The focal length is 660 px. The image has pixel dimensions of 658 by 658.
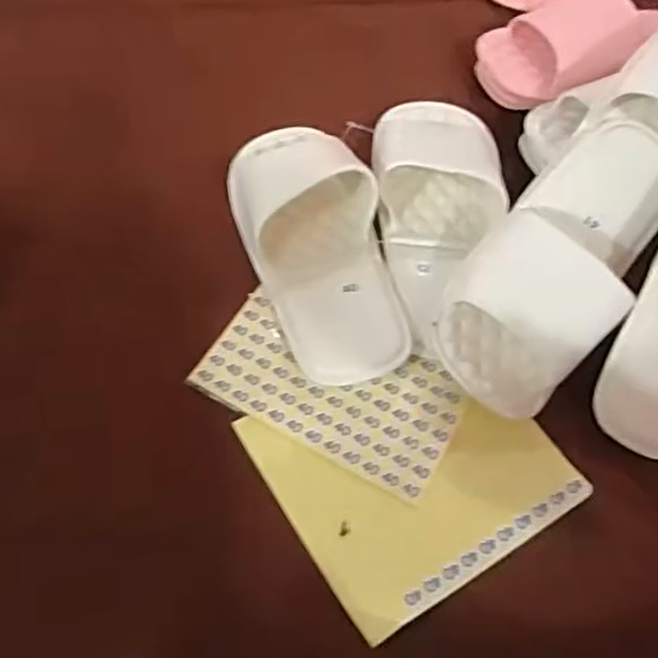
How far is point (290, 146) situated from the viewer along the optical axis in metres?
0.53

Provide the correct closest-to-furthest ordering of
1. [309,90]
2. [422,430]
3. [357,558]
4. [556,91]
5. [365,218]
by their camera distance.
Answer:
[357,558], [422,430], [365,218], [556,91], [309,90]

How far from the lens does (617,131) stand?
48.4 cm

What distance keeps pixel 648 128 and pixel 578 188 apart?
0.221 ft

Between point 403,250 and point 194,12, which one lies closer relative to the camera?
point 403,250

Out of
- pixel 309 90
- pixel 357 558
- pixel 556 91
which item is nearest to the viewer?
pixel 357 558

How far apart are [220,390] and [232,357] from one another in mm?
26

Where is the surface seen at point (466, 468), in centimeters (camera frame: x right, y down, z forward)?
(8.6, 8.8, 41.6)

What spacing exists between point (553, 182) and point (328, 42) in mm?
290

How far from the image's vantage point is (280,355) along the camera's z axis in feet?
1.48

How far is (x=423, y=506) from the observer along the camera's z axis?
40.2cm

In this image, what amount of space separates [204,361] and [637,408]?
0.921 ft

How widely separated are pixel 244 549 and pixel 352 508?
2.71 inches

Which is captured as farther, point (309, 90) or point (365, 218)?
point (309, 90)

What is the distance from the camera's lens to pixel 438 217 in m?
0.51

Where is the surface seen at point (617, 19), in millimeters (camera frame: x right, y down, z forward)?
(235, -252, 550)

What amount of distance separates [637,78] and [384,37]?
25.4 cm

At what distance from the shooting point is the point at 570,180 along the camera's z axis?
1.576 feet

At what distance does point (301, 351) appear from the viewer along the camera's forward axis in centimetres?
44.9

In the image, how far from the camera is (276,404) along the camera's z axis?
0.43m

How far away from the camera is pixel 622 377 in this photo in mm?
422

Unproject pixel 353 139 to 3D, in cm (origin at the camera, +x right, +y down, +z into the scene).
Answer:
(2.0, -15.6, 55.1)

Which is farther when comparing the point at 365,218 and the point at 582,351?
the point at 365,218
